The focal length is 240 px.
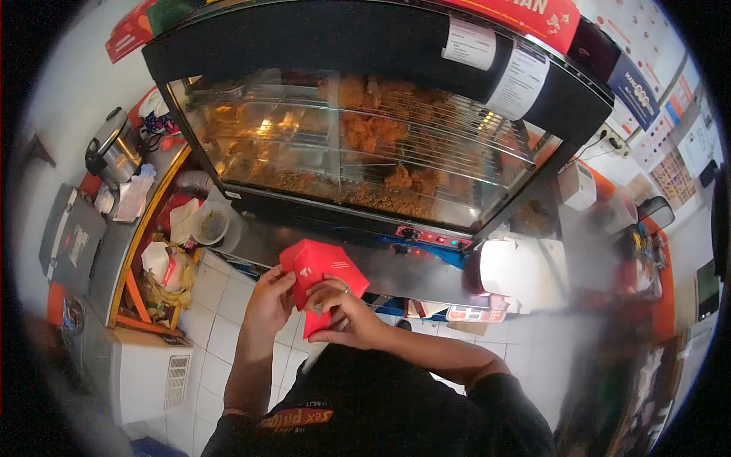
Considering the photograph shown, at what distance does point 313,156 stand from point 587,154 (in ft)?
4.464

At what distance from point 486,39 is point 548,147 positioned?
27.1 cm

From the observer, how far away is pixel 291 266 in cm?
36.9

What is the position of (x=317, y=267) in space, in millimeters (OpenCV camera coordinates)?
(-89, 74, 373)

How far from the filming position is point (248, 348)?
12.73 inches

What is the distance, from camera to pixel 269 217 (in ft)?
2.537

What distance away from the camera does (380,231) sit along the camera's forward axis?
27.64 inches

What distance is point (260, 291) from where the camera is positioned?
34.2cm

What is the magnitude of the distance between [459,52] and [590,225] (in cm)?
137.2

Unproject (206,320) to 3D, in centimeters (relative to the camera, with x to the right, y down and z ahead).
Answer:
(-120.4, 71.0, 128.6)

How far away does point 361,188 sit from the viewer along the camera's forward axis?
2.231ft

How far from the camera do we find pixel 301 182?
2.161 ft

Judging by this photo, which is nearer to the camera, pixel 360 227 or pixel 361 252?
pixel 360 227

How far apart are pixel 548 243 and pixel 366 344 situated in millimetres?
902

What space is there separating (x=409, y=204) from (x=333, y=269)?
0.340 metres

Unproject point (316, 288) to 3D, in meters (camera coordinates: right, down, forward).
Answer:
(-0.081, 0.097, 0.329)

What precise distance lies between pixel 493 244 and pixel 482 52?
662mm

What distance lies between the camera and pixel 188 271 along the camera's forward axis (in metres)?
1.124

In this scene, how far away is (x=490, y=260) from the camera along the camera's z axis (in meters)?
0.692
